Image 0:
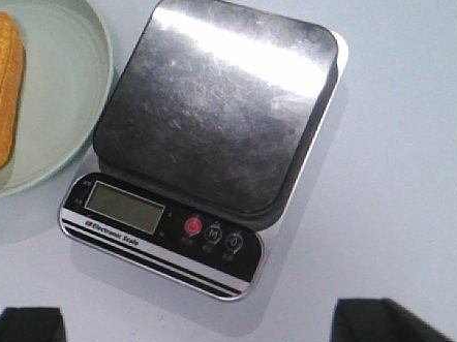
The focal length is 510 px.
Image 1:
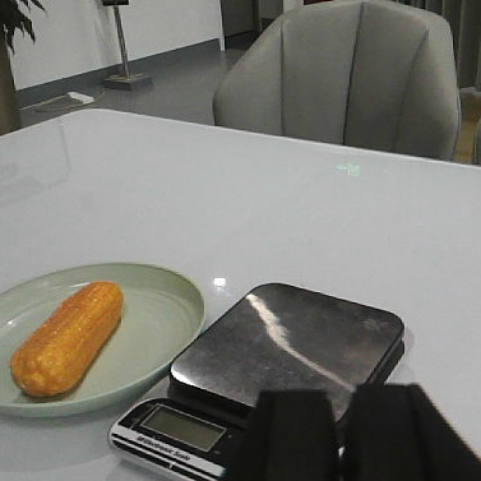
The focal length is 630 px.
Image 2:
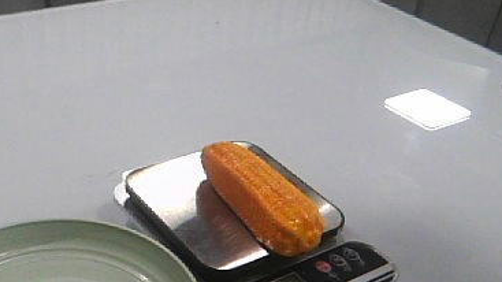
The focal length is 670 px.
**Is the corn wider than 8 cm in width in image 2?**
no

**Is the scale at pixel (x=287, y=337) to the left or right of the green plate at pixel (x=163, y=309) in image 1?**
right

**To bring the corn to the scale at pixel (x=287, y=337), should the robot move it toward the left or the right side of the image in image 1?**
right

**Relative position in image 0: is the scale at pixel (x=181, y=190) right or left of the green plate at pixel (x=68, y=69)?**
right

